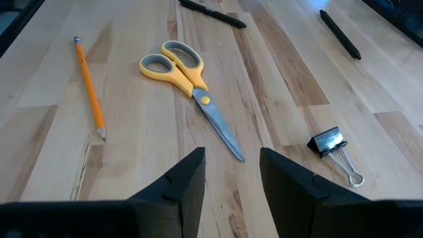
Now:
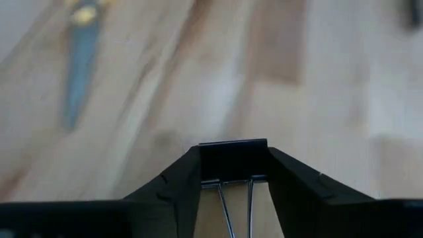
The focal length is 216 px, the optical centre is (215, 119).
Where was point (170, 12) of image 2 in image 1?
[241, 85]
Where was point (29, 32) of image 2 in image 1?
[178, 119]
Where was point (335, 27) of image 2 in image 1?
[322, 69]
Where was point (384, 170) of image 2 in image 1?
[385, 127]
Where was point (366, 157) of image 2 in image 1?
[375, 124]
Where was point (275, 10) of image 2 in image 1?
[290, 69]
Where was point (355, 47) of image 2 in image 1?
[337, 76]
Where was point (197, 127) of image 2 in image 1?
[299, 137]
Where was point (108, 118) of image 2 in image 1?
[255, 148]
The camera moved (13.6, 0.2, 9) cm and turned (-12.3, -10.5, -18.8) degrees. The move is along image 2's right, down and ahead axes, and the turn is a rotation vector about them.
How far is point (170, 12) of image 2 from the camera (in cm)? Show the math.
Match in image 1: (241, 85)
Lens distortion: small
With the camera's turn undone = (241, 85) rotated by (12.3, 10.5, 18.8) degrees = (303, 51)
Disparity in x = 303 − 170 = 133 px
Pixels from centre = 303 − 215 = 88 px
Depth = (focal length × move right − pixels from centre × move ahead) ÷ disparity = (216 × 13.6 − 88 × 9) ÷ 133 = (2937.6 − 792) ÷ 133 = 2145.6 ÷ 133 = 16.1 cm
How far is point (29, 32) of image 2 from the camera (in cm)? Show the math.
Match in image 1: (178, 119)
Lens distortion: small
With the camera's turn undone = (178, 119) rotated by (12.3, 10.5, 18.8) degrees = (227, 67)
Disparity in x = 227 − 29 = 198 px
Pixels from centre = 227 − 215 = 12 px
Depth = (focal length × move right − pixels from centre × move ahead) ÷ disparity = (216 × 13.6 − 12 × 9) ÷ 198 = (2937.6 − 108) ÷ 198 = 2829.6 ÷ 198 = 14.3 cm
